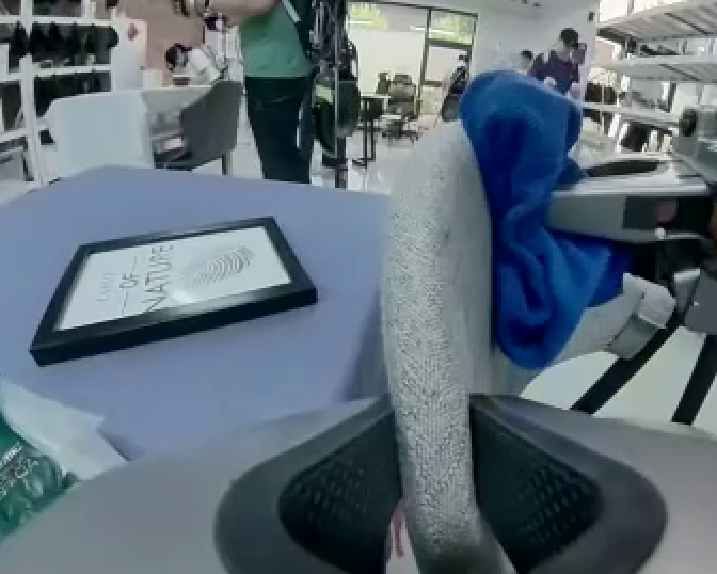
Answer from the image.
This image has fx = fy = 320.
1. What distance separates the person at pixel [272, 37] from the camera? Tell me briefly.
The depth is 102.4 centimeters.
